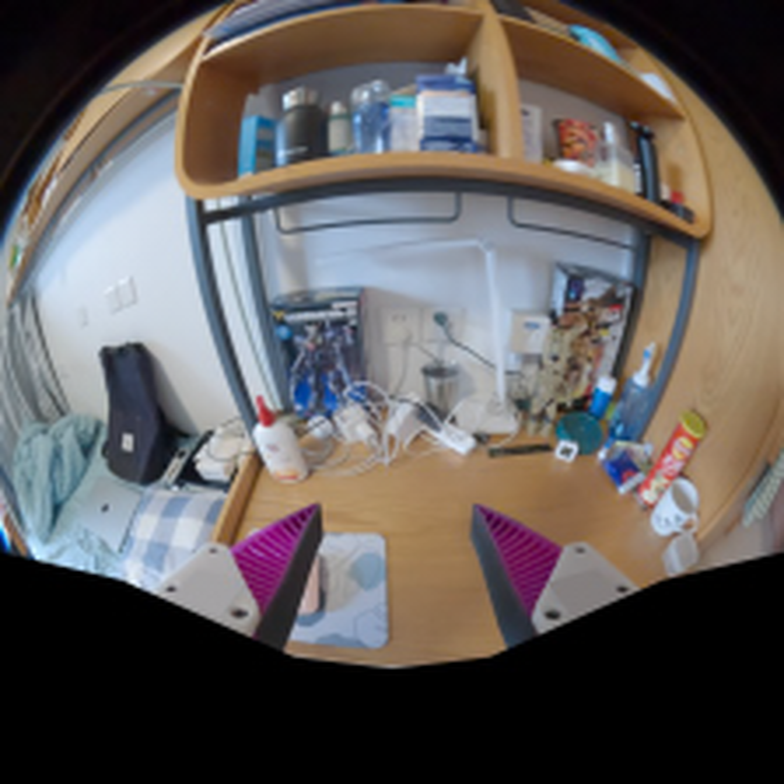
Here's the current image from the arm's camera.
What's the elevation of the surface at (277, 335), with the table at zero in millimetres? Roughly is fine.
245
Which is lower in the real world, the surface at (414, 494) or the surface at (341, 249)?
surface at (414, 494)
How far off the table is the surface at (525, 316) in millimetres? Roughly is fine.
252
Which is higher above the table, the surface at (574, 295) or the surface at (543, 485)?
surface at (574, 295)
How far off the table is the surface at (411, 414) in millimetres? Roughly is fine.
83
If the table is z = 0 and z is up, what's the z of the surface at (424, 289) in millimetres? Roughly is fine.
297
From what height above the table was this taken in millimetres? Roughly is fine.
494
